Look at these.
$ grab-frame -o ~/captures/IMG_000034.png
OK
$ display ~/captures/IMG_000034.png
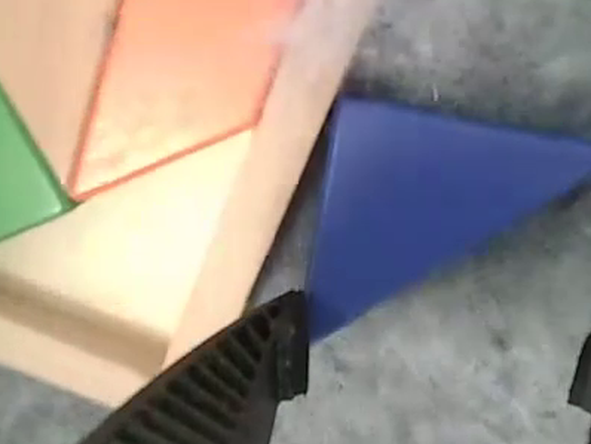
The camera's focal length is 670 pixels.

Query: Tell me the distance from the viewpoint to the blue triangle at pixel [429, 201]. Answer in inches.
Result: 4.3 inches
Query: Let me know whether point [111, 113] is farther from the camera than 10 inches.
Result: no
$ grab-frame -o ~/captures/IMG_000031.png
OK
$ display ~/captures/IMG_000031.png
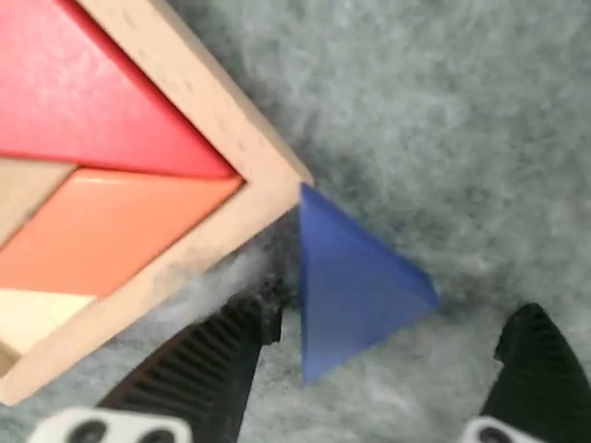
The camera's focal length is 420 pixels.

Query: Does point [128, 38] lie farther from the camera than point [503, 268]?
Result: no
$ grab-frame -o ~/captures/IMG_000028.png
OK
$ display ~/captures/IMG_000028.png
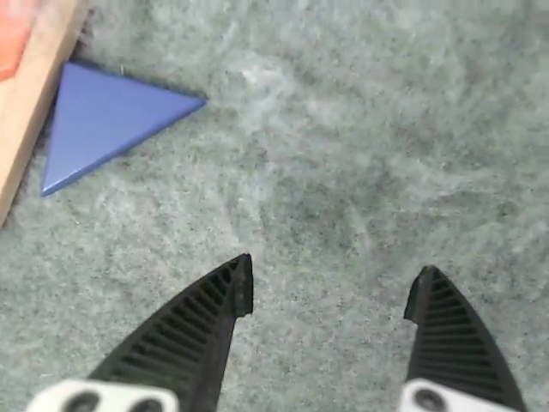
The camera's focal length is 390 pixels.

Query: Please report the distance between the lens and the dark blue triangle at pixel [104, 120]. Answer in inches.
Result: 5.3 inches
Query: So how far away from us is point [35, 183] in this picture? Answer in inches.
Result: 5.7 inches
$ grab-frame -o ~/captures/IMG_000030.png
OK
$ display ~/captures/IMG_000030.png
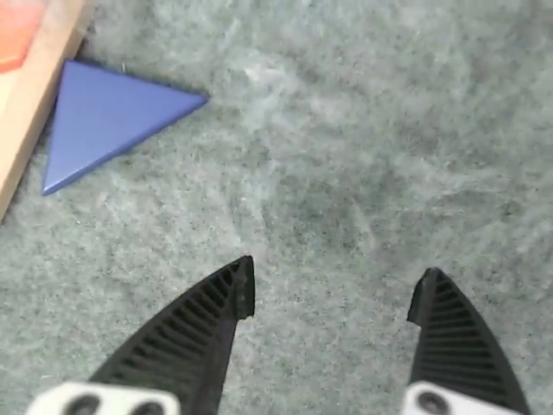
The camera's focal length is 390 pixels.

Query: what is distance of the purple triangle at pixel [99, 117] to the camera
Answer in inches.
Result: 5.2 inches
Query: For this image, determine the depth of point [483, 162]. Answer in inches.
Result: 5.9 inches
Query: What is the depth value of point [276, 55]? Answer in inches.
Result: 5.5 inches
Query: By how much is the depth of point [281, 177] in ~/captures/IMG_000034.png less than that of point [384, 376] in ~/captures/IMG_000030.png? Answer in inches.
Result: 2.2 inches
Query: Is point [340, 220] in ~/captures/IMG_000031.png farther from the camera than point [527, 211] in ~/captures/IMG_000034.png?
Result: no
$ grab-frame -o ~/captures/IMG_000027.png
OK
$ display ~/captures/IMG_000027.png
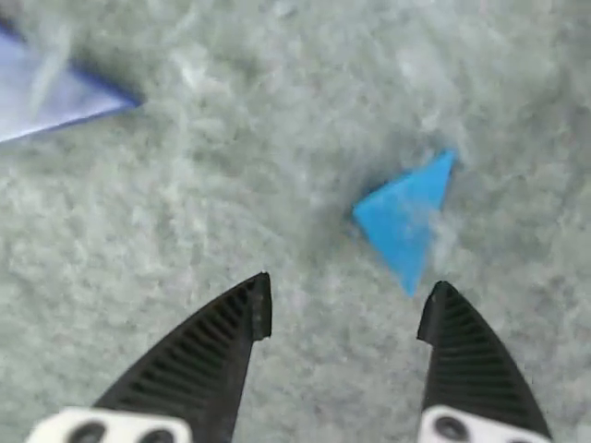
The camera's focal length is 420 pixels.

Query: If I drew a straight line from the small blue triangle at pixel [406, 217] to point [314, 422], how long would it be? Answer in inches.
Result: 3.9 inches
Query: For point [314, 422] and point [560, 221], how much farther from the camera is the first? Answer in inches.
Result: 1.4 inches
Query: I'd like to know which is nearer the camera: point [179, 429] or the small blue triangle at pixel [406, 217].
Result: point [179, 429]
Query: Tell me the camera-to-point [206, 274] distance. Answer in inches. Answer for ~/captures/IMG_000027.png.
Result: 5.7 inches
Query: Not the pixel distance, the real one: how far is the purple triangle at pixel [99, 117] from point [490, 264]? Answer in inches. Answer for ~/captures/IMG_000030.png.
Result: 6.2 inches
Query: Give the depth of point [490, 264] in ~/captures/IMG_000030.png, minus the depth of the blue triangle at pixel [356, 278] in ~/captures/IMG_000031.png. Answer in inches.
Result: 2.6 inches
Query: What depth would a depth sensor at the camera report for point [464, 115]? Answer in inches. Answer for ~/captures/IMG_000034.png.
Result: 4.4 inches
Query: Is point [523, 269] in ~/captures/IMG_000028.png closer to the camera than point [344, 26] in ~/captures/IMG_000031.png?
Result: no
